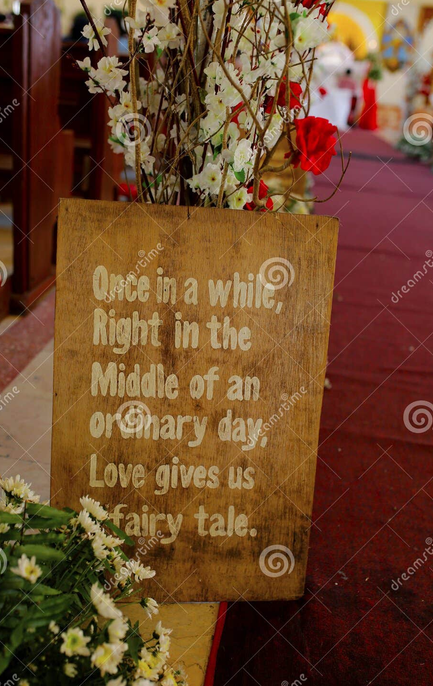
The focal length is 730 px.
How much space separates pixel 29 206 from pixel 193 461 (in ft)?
7.18

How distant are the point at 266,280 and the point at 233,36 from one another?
47cm

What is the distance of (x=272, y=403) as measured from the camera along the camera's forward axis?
1.48 m

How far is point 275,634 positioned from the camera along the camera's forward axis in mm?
1491

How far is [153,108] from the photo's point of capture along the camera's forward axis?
1548 millimetres

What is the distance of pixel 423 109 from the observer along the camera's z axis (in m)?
12.3

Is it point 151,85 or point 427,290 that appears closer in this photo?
point 151,85

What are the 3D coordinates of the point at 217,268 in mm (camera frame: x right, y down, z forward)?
(1, -143, 1425)

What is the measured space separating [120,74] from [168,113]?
0.13m

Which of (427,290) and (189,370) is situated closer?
(189,370)

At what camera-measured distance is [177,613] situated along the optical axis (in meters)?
1.50

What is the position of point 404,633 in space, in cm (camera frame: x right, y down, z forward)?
(40, 61, 154)

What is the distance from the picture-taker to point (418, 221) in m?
6.17

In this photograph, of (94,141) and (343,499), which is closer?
(343,499)

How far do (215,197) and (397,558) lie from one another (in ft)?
3.26

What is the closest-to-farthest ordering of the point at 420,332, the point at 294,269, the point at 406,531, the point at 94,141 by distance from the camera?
the point at 294,269
the point at 406,531
the point at 420,332
the point at 94,141

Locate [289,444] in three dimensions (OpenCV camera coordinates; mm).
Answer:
(148, 206, 1493)

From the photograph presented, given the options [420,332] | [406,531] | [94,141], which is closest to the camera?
[406,531]

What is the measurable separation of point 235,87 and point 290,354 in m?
0.52

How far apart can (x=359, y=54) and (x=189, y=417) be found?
19.8 m

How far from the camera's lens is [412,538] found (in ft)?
6.21

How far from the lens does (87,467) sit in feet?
4.77

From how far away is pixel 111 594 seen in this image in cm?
151
